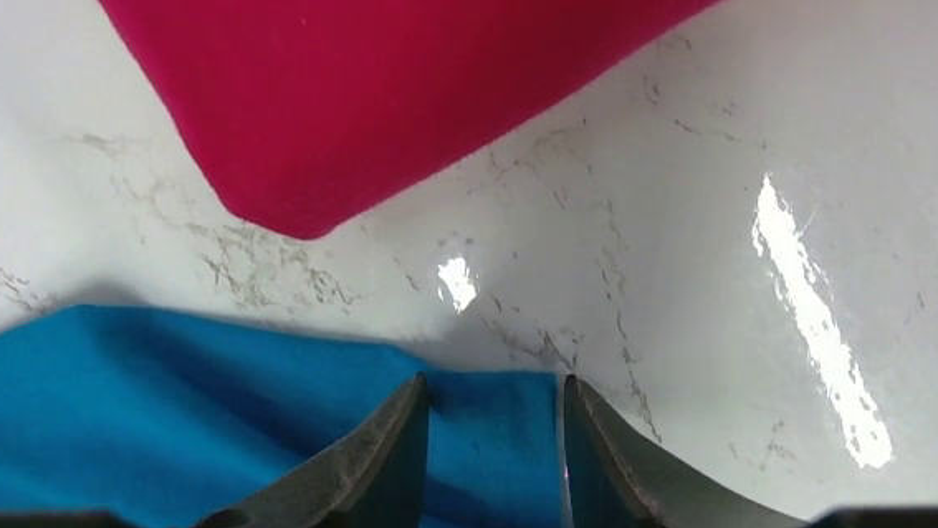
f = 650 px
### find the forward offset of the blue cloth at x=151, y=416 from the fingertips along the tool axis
0.4 inches

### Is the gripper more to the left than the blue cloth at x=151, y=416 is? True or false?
False

